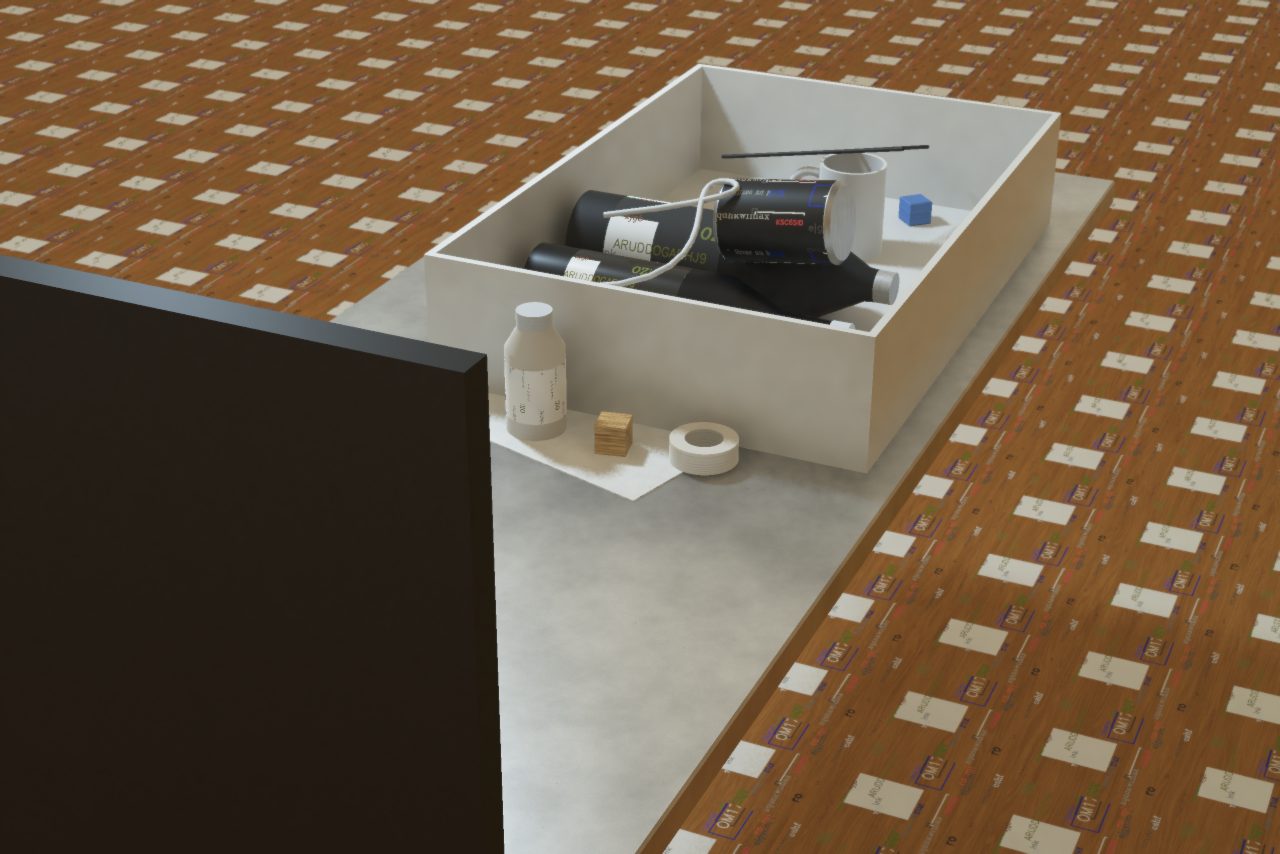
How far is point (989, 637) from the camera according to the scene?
281.2 centimetres

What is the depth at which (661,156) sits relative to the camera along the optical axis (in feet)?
6.91

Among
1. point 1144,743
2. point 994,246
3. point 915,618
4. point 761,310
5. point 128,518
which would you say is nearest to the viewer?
point 128,518

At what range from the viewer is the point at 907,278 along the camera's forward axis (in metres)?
1.94

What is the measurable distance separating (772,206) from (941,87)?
11.349ft

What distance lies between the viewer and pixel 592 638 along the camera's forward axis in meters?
1.38

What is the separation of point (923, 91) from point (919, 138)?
302.0 centimetres

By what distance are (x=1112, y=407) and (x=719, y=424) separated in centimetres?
198.1

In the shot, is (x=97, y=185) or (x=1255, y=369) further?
(x=97, y=185)

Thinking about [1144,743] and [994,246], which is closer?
[994,246]

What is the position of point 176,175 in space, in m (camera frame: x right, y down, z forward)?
(-1.041, -0.565, 4.470)

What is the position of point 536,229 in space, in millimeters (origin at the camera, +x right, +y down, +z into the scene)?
(-97, -185, 1860)

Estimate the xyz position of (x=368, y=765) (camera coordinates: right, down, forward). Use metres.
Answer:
(-0.130, 0.162, 0.951)

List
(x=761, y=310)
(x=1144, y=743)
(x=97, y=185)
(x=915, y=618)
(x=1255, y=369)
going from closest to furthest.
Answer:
(x=761, y=310), (x=1144, y=743), (x=915, y=618), (x=1255, y=369), (x=97, y=185)

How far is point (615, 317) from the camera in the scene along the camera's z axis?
5.351 feet

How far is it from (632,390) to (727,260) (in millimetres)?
196

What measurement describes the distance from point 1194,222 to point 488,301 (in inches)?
113.89

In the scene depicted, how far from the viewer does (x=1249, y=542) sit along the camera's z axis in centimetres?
304.9

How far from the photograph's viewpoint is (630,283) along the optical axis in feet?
5.53

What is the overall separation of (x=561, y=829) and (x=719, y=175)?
3.725ft

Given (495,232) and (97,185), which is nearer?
(495,232)

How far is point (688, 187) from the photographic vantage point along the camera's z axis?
2163 millimetres

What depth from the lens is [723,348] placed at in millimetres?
1600
